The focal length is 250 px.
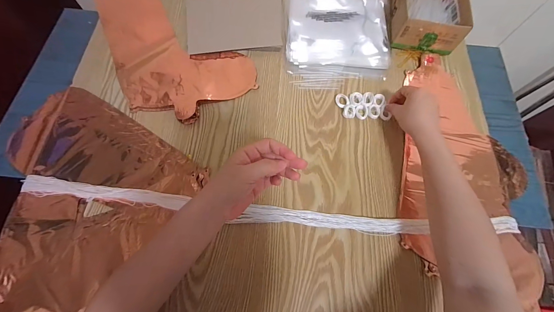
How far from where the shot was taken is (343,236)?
403 millimetres

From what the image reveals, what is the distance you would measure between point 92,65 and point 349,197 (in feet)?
1.834

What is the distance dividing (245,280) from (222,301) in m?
0.041

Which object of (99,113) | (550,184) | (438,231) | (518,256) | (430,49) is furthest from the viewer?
(550,184)

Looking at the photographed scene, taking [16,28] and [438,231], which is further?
[16,28]

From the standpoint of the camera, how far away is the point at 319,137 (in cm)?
46.4

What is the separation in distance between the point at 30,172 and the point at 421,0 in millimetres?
844

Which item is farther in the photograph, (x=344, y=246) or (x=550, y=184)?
(x=550, y=184)

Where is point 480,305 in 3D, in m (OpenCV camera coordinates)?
(0.218, 0.160, 0.272)

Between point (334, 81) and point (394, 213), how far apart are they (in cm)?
27.4

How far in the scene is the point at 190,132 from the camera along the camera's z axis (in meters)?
0.461

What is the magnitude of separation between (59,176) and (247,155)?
0.348 metres

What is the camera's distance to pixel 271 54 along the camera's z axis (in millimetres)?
529

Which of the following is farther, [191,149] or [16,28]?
[16,28]

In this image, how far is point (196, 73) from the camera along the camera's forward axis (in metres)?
0.502

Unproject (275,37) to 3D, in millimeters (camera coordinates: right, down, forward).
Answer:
(-2, -251, 538)

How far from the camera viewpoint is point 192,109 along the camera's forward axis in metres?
0.460

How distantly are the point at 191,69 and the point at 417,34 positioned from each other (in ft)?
1.481

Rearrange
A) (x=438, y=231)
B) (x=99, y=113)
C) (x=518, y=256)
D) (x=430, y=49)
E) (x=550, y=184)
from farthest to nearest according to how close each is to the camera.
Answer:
(x=550, y=184) > (x=430, y=49) > (x=99, y=113) > (x=518, y=256) > (x=438, y=231)

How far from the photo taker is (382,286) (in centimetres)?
37.9

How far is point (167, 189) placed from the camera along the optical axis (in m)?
0.418

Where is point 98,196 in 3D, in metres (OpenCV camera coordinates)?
(-0.282, 0.065, 0.402)

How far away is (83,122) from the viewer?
0.463 m
